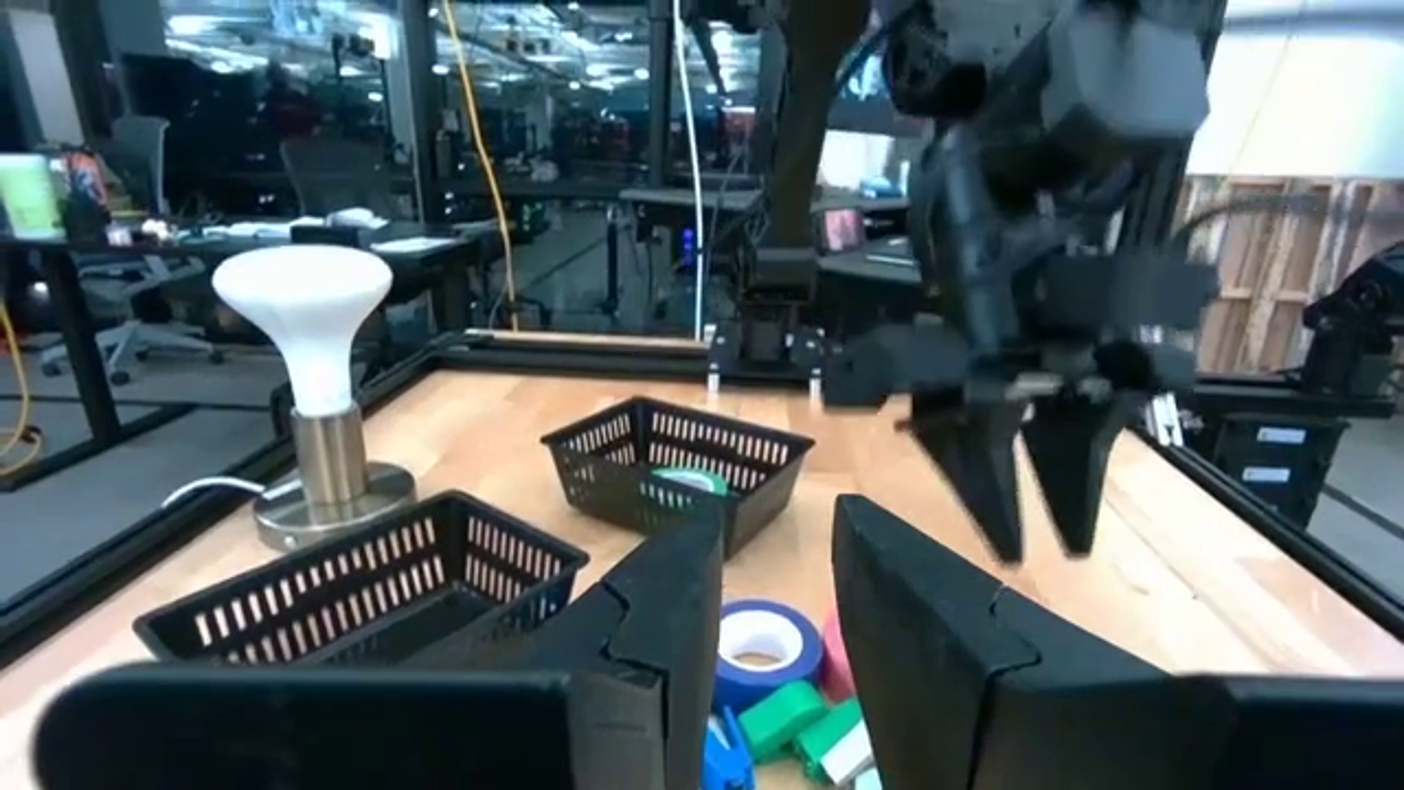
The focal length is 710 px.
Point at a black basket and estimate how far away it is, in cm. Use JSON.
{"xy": [650, 435], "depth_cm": 56.8}
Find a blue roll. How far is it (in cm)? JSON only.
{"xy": [768, 633], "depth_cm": 35.2}
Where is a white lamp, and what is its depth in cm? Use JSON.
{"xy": [303, 288], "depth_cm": 40.1}
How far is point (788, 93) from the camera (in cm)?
59.8
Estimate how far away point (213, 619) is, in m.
0.311
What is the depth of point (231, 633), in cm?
31.6
